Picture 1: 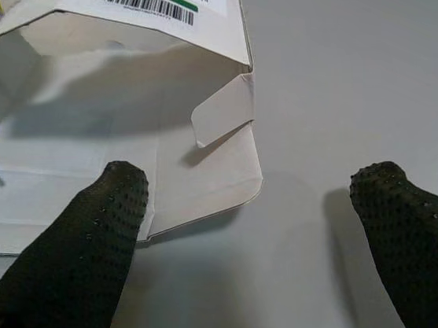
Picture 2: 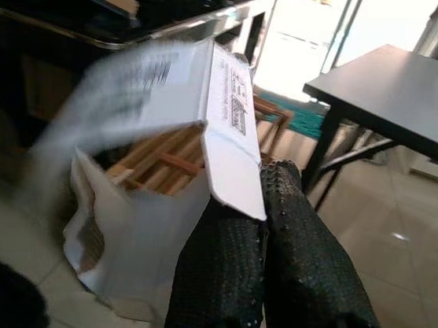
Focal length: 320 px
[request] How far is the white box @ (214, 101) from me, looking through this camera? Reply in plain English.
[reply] It's 9 cm away.
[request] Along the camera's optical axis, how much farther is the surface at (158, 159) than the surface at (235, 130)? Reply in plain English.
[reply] Roughly 52 cm.
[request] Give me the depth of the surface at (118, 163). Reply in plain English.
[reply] Roughly 57 cm.
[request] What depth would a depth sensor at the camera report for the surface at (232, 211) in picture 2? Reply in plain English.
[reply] Estimated at 6 cm.
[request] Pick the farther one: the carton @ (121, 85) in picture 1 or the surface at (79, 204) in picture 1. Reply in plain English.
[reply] The carton @ (121, 85) in picture 1 is farther.
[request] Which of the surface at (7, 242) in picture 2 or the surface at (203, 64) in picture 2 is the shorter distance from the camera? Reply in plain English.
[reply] It looks like the surface at (203, 64) in picture 2 is nearer.
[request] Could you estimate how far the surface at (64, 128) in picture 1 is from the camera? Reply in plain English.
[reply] It's 13 cm away.
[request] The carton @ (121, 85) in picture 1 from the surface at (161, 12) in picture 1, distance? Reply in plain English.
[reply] Straight line: 5 cm.
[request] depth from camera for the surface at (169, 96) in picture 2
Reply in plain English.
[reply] The surface at (169, 96) in picture 2 sits about 9 cm away.
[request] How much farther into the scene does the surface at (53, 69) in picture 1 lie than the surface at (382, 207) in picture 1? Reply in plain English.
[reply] Close to 5 cm.
